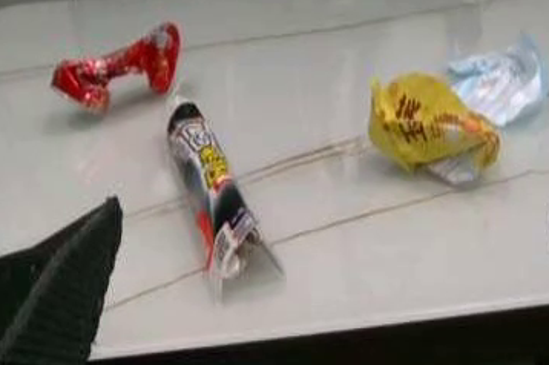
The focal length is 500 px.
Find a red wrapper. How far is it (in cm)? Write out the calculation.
Location: (152, 55)
Endpoints: (67, 95), (178, 53)
Span in pixels = sqrt((178 - 67)^2 + (95 - 53)^2) = 119 px
Physical span ≈ 10.9 cm
Distance = focal length * physical span / span in pixels = 500 * 10.9 / 119 = 45.8 cm
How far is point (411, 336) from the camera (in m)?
0.269
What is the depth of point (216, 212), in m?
0.303
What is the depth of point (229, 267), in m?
0.279
